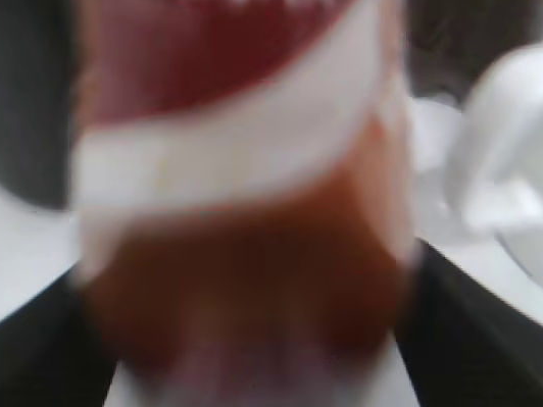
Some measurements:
Prompt: Would you say the spot at pixel (0, 84) or the spot at pixel (30, 405) is farther from the camera? Tell me briefly.
Response: The spot at pixel (0, 84) is further.

Prompt: dist the spot at pixel (37, 305) to the spot at pixel (447, 272)? Tell me briefly.
Response: That's roughly 78mm.

Prompt: Camera-wise, the spot at pixel (37, 305) or the spot at pixel (534, 205), which is closer? Tell me briefly.
Response: The spot at pixel (37, 305), by the look of it.

